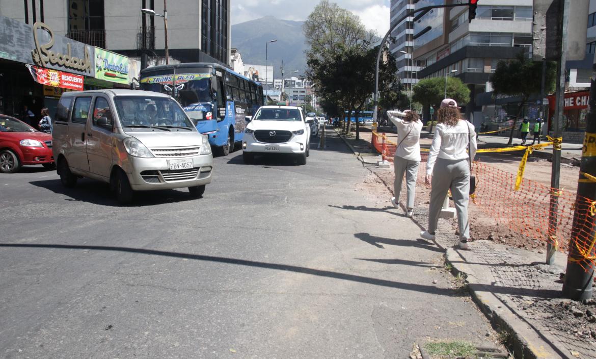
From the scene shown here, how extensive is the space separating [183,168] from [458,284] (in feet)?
16.8

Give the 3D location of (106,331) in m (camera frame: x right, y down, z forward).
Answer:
(-1.44, 1.14, 3.36)

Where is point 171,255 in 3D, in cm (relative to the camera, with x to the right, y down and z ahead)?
(-146, 88, 514)

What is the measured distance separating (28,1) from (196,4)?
13921 mm

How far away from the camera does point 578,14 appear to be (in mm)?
4438

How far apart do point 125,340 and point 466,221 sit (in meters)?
4.05

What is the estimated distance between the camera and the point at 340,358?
3082mm

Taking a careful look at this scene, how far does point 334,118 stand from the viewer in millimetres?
79562

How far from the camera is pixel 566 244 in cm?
589

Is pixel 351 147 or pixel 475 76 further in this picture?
pixel 475 76

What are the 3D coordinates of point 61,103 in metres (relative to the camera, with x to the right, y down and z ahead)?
(-4.98, -1.61, 9.44)

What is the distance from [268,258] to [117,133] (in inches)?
165

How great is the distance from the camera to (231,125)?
59.4ft

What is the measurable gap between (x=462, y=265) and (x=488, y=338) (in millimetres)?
1438

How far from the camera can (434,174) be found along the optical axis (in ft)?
18.3

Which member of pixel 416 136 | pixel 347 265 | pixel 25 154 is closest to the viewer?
pixel 347 265

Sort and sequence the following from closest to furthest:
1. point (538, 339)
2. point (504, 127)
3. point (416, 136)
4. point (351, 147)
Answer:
1. point (538, 339)
2. point (416, 136)
3. point (351, 147)
4. point (504, 127)

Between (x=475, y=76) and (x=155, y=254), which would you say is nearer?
(x=155, y=254)

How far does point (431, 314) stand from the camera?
12.7 feet

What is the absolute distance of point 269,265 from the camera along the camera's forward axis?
4883 mm

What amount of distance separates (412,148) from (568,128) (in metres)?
33.4

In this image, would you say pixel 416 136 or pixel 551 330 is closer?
pixel 551 330

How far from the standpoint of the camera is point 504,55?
51.0 m
